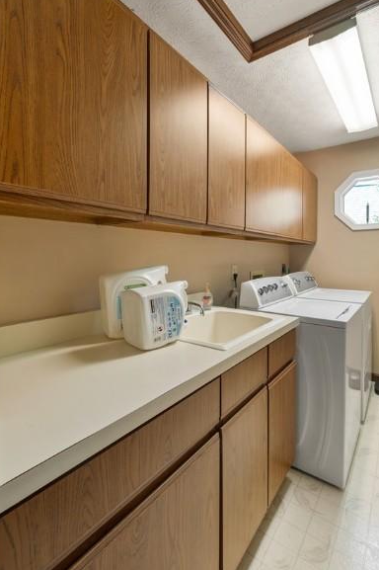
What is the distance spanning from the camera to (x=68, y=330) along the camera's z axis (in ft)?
4.08

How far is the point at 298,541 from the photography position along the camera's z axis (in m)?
1.31

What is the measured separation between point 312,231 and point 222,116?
73.5 inches

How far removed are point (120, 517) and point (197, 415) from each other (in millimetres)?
304

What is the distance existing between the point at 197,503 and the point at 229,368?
1.33ft

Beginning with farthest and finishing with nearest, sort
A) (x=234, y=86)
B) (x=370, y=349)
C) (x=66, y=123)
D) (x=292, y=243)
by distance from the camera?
(x=292, y=243), (x=370, y=349), (x=234, y=86), (x=66, y=123)

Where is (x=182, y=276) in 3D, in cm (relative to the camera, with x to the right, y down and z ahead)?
(-4, -6, 185)

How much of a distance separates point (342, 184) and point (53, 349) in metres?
3.05

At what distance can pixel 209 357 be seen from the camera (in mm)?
1002

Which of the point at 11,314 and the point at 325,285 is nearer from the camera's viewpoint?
the point at 11,314

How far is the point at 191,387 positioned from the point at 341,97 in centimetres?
221

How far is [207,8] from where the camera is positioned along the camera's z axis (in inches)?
51.5

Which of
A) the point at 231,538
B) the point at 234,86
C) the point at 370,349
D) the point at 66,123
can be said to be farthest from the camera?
the point at 370,349

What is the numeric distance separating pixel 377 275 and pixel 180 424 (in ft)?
9.18

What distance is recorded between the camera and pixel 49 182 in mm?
857

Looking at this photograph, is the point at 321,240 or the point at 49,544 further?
the point at 321,240

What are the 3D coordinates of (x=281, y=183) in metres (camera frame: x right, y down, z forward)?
(0.72, -0.79, 2.22)

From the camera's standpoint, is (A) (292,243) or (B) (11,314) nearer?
(B) (11,314)

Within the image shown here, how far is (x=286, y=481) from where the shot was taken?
168 cm

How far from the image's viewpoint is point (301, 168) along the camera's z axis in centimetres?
262

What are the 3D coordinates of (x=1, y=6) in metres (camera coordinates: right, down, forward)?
(-0.45, -0.67, 0.75)

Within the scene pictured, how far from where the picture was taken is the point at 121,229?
1.50m

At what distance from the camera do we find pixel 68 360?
103cm
